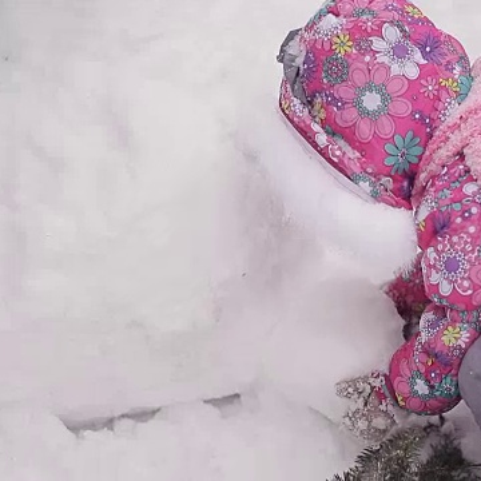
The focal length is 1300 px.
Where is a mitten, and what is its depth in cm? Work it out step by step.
Pixel: (368, 406)
Edges: (358, 377), (378, 441)
Span in the image = √((378 - 358)² + (441 - 377)²) = 67 px
Real span ≈ 8.6 cm
Depth = focal length × real span / span in the image = 1300 × 8.6 / 67 = 166.9 cm
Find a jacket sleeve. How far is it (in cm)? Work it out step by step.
Pixel: (448, 294)
Edges: (426, 412), (466, 169)
Span in the image = √((466 - 426)² + (412 - 169)²) = 246 px
Real span ≈ 28.3 cm
Depth = focal length × real span / span in the image = 1300 × 28.3 / 246 = 149.6 cm
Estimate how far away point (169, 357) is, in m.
1.73
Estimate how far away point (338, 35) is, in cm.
151.5
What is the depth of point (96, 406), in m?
1.73
